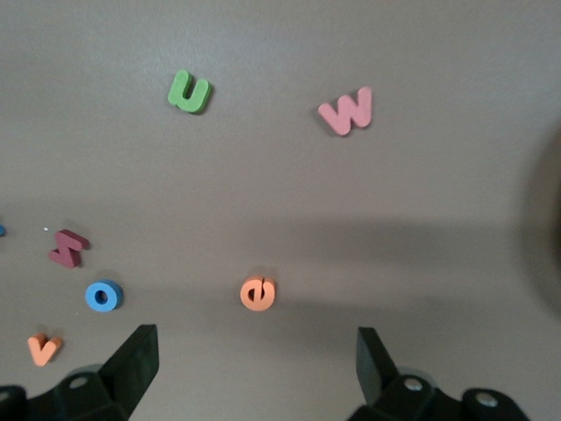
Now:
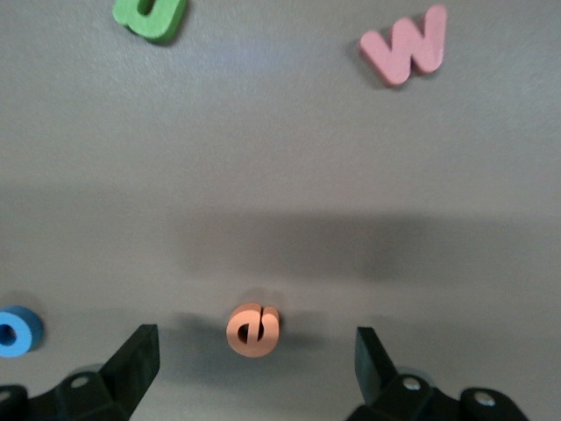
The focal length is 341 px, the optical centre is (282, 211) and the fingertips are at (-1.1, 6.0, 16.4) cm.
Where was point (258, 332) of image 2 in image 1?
[261, 294]
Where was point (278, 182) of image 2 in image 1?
[271, 197]
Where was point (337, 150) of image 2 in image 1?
[308, 176]
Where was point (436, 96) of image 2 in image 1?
[369, 141]
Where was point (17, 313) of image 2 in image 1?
[107, 283]
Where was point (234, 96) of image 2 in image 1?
[241, 143]
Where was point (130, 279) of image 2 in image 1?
[177, 261]
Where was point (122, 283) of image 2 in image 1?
[172, 264]
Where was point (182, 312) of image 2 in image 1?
[211, 282]
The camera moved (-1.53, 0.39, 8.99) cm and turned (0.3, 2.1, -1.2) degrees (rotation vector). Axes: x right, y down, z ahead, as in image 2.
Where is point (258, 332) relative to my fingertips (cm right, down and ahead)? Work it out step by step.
Same point in image 1: (261, 294)
Lens distortion: small
With the camera's turn undone = (261, 294) rotated by (-0.3, -2.1, 1.2) degrees = (247, 296)
Shift in y = 296 - 332 = -36 px
Pixels from centre = 296 - 211 = 85 px
Depth = (focal length * move down - pixels from centre * move ahead) / shift = (341 * 0.39 - 85 * 8.99) / (-36) = (132.99 - 764.15) / (-36) = -631.16 / (-36) = 17.5 cm
Right of the camera = (x - centre x) * depth / focal length = (258 - 282) * 17.5 / 341 = -1.2 cm
Down from the camera = (y - centre y) * depth / focal length = (332 - 211) * 17.5 / 341 = 6.2 cm
From the fingertips = (right, down, depth) - fingertips = (-1.2, 6.2, 17.5) - (-1.1, 6.0, 16.4) = (-0.1, 0.2, 1.1) cm
Would the fingertips close on that exact spot? maybe
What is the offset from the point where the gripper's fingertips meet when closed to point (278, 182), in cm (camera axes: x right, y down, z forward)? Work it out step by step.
Same point in image 1: (271, 197)
Lens distortion: small
With the camera's turn undone = (271, 197) rotated by (-0.3, -2.1, 1.2) degrees = (259, 198)
Shift in x = 259 - 278 = -19 px
Pixels from centre = 259 - 282 = -23 px
Depth = (focal length * move right - pixels from centre * move ahead) / shift = (341 * (-1.53) - (-23) * 8.99) / (-19) = (-521.73 - (-206.77)) / (-19) = -314.96 / (-19) = 16.6 cm
Right of the camera = (x - centre x) * depth / focal length = (278 - 282) * 16.6 / 341 = -0.2 cm
Down from the camera = (y - centre y) * depth / focal length = (182 - 211) * 16.6 / 341 = -1.4 cm
From the fingertips = (right, down, depth) - fingertips = (-0.2, -1.4, 16.6) - (-1.1, 6.0, 16.4) = (0.9, -7.4, 0.2) cm
Would the fingertips close on that exact spot? no
